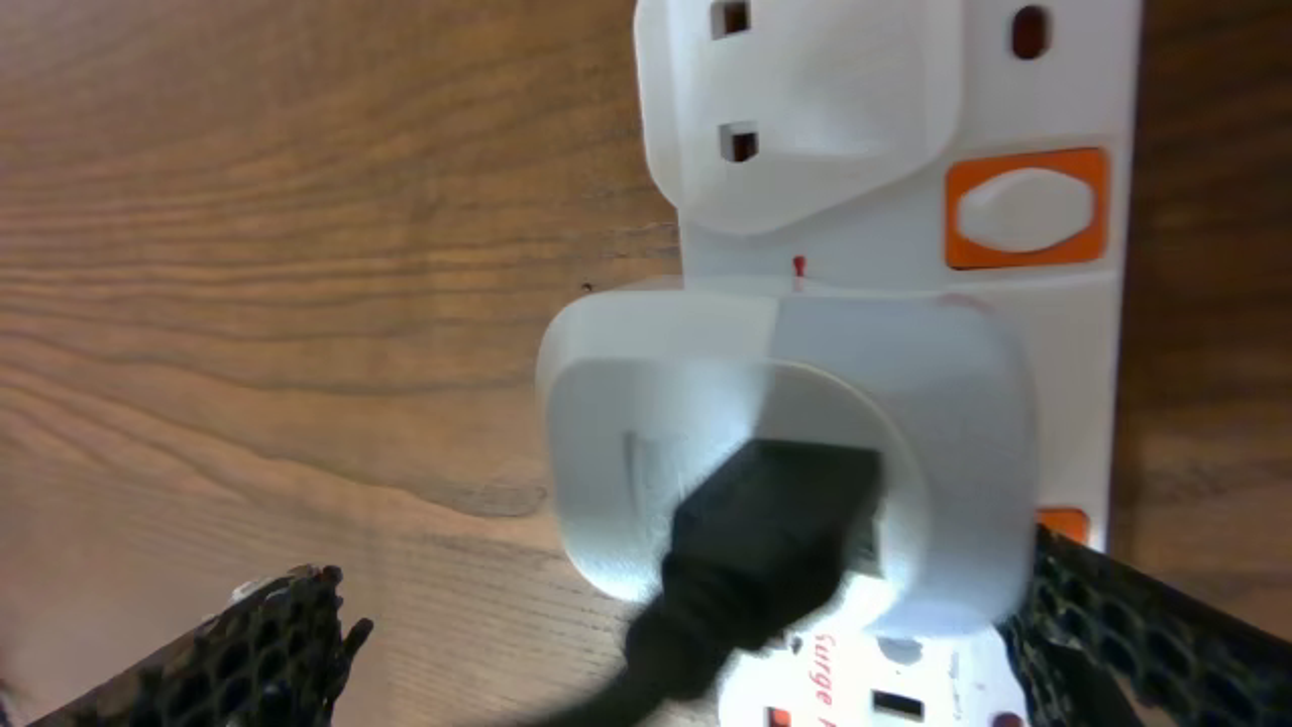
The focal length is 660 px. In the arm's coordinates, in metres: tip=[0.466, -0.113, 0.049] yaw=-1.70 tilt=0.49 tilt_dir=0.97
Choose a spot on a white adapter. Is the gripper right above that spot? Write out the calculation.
White adapter: pixel (891, 134)
Where the gripper would land: (646, 592)
Offset right in the picture ≈ 0.027 m
Offset up in the picture ≈ 0.066 m
Picture right, in the arm's axes = (cos(yaw), sin(yaw)) = (cos(-1.70), sin(-1.70)) = (-0.129, -0.992)
Picture up, in the arm's axes = (-sin(yaw), cos(yaw)) = (0.992, -0.129)
Move = offset right × picture right + offset up × picture up = 0.027 × (-0.129, -0.992) + 0.066 × (0.992, -0.129) = (0.062, -0.035) m
Goal = tip + move = (0.466, -0.113) + (0.062, -0.035) = (0.528, -0.148) m
Length of the move = √(0.062² + (-0.035)²) = 0.071 m
Lined up (within 0.02 m)? 0.071 ≥ 0.02, so no
